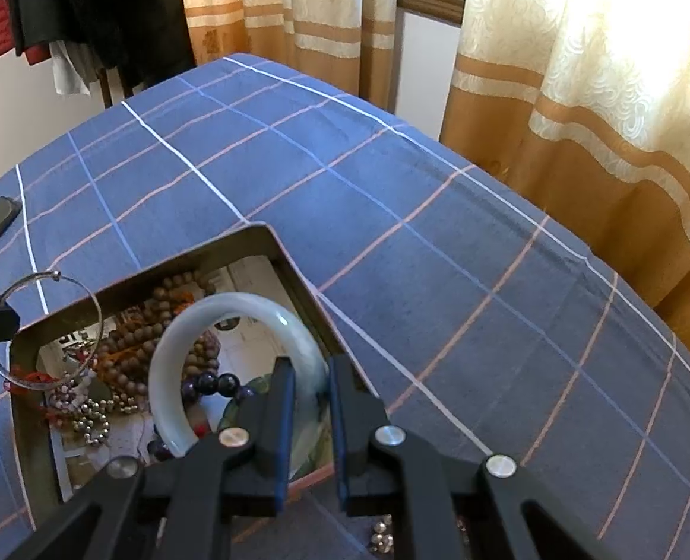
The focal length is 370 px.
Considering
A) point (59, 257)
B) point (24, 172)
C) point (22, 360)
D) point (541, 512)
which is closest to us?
point (541, 512)

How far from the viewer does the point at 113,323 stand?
0.213 m

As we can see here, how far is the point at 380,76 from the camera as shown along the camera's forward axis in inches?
28.40

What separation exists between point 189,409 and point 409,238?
19.8 cm

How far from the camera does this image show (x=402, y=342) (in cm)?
23.1

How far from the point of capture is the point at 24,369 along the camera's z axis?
0.167 metres

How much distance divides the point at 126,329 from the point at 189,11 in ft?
3.478

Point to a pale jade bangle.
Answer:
[176, 350]

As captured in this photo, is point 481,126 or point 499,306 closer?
point 499,306

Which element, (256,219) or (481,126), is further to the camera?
(481,126)

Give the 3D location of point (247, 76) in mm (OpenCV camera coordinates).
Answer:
(-131, -290, 445)

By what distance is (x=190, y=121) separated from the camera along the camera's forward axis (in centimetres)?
37.1

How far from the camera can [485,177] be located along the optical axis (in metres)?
0.324

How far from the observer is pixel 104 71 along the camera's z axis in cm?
96.9

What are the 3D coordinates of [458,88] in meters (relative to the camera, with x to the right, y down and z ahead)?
(0.212, -0.339, 0.567)

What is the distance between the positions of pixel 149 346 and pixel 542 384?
0.254 m

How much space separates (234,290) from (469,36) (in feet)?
1.830

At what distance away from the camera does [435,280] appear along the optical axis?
0.846ft
